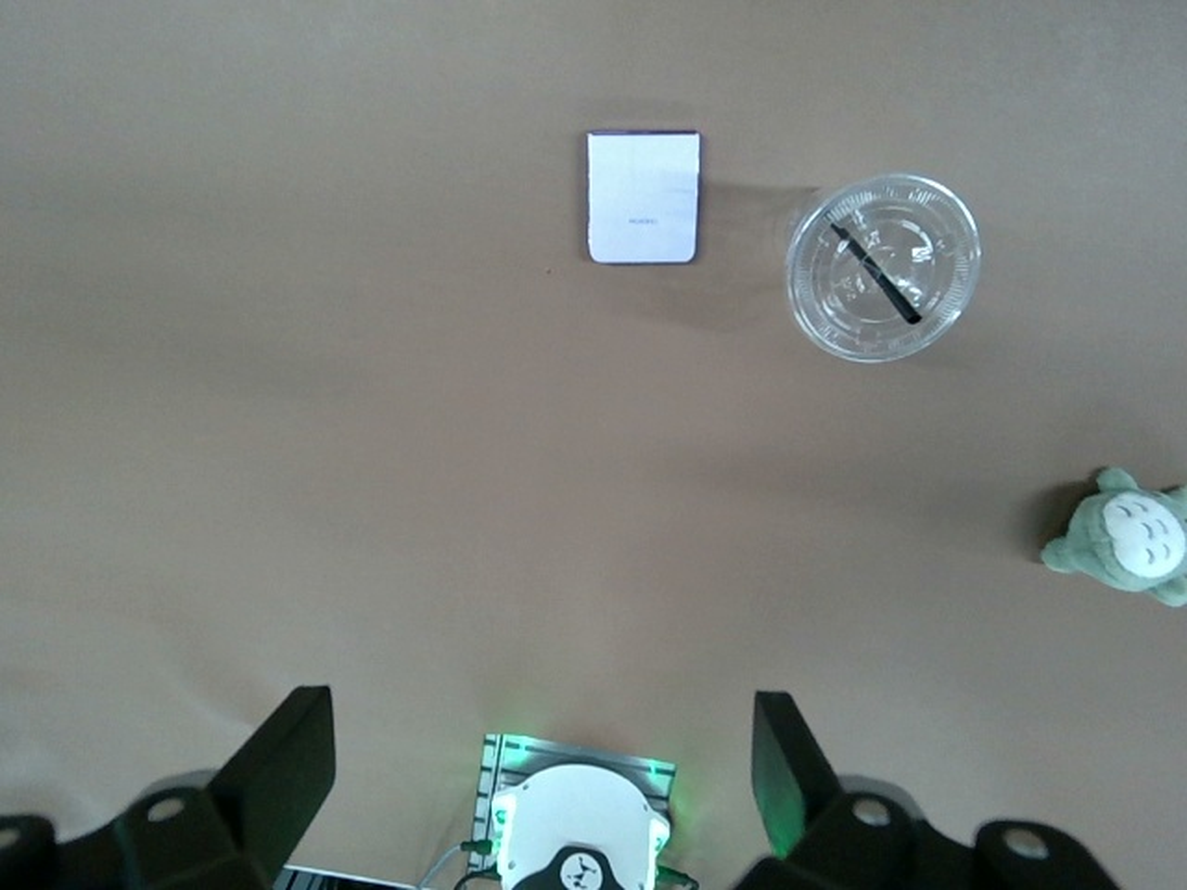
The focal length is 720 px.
the cup at pixel x=885, y=266 span across: 99 millimetres
the cup at pixel x=885, y=266 range from camera: 375 millimetres
distance from camera to the grey-green plush at pixel x=1123, y=538: 516 millimetres
